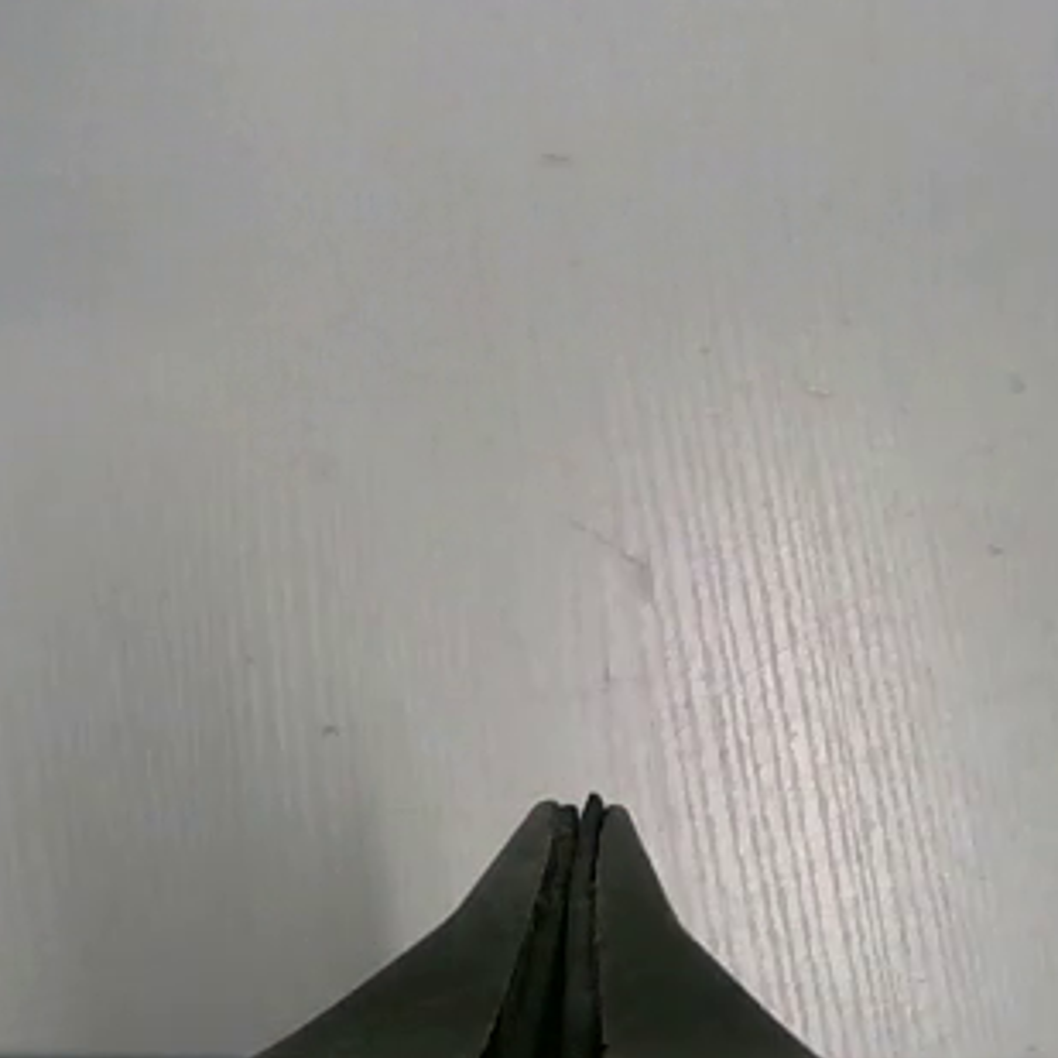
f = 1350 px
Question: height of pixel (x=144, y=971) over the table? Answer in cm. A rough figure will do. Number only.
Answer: 0

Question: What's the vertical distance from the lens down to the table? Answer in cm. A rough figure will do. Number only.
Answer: 30

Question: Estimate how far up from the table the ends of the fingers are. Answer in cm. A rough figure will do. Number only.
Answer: 15

